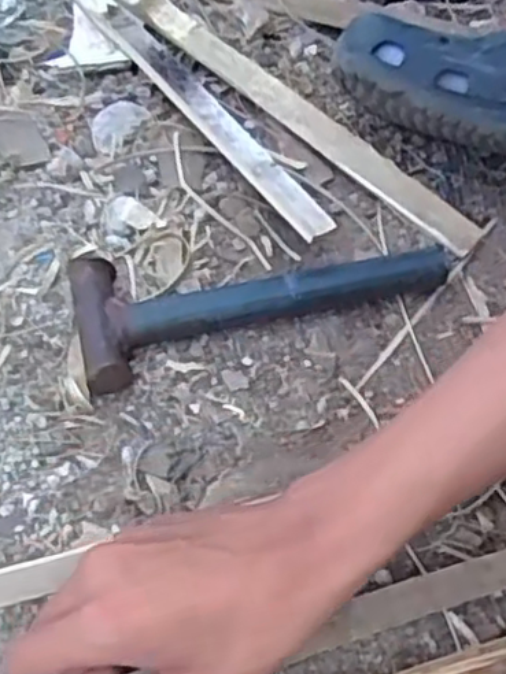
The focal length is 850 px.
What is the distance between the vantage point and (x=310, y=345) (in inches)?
20.73

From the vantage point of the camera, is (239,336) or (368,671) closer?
(368,671)

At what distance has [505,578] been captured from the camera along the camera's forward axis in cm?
45.2

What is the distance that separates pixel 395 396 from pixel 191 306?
0.448 feet

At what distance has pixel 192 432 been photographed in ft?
1.637

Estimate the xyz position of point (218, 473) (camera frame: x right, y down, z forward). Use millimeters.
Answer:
(-20, 79, 491)

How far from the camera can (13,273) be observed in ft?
1.778

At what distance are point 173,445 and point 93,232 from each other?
0.150 meters

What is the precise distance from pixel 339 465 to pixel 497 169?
314 millimetres

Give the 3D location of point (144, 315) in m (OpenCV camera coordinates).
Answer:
(-0.064, -0.012, 0.509)

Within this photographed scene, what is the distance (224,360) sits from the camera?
52.1cm

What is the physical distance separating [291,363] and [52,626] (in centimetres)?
22.0

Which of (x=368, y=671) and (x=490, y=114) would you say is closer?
(x=368, y=671)

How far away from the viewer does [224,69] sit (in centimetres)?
59.7

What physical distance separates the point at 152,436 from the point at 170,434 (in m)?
0.010

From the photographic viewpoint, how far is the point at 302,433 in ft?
1.649

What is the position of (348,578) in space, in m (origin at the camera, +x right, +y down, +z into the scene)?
(0.041, 0.102, 0.355)

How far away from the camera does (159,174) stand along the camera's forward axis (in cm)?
57.4

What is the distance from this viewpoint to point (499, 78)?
51.5cm

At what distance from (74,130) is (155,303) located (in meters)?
0.147
